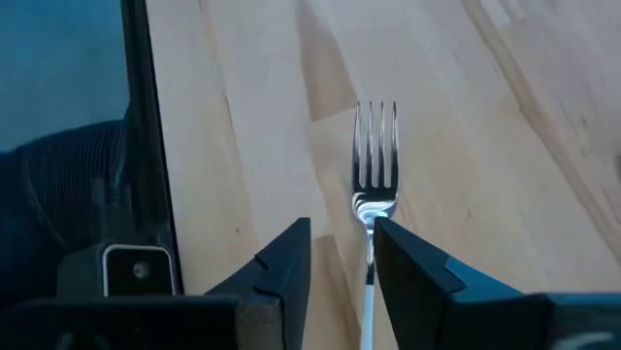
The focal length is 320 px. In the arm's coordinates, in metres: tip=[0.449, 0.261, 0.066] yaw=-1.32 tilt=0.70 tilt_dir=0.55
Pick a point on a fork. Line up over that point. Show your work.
Fork: at (375, 202)
Where the gripper would land: (365, 246)
Error right in the picture ~ 0.006 m
Error up in the picture ~ 0.023 m
Picture right, in the arm's axes = (cos(yaw), sin(yaw)) = (cos(-1.32), sin(-1.32)) = (0.248, -0.969)
Picture up, in the arm's axes = (-sin(yaw), cos(yaw)) = (0.969, 0.248)
Move = error right * picture right + error up * picture up = 0.006 * (0.248, -0.969) + 0.023 * (0.969, 0.248) = (0.024, 0.000) m
New position = tip + move = (0.449, 0.261) + (0.024, 0.000) = (0.473, 0.261) m
Length of the move = sqrt(0.024**2 + 0.000**2) = 0.024 m
Lined up before moving (within 0.02 m)? 0.024 >= 0.02, so no
